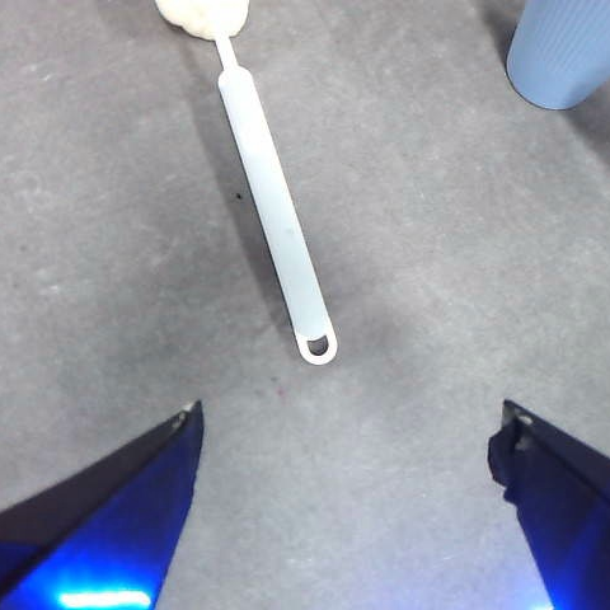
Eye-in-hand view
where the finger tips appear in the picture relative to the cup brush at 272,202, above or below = Below.
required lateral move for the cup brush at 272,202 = Left.
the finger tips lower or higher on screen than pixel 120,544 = Higher.
